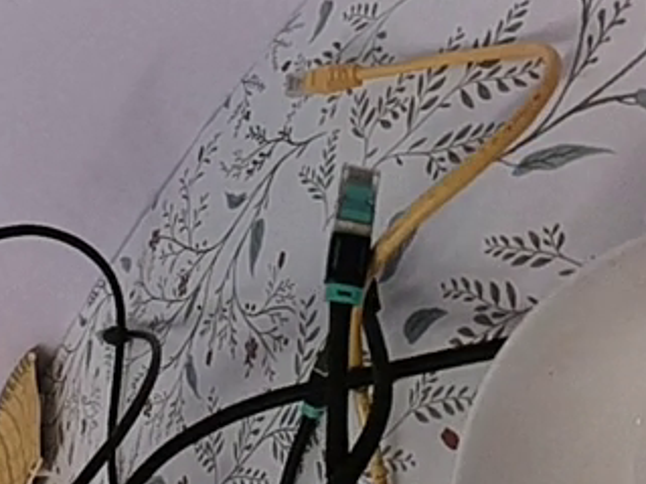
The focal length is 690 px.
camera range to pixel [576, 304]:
0.14 metres
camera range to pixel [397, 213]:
0.29 metres
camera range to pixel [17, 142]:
0.46 metres
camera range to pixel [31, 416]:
0.64 metres
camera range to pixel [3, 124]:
0.45 metres
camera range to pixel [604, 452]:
0.15 metres
